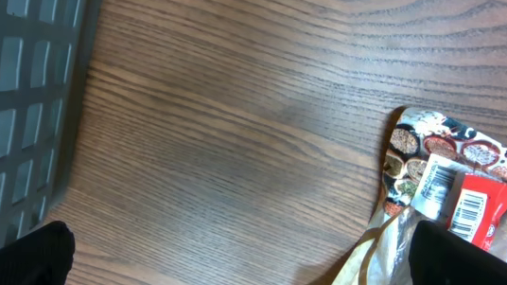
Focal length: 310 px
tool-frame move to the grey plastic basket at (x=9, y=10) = 11 cm left, then 6 cm up, then 8 cm forward
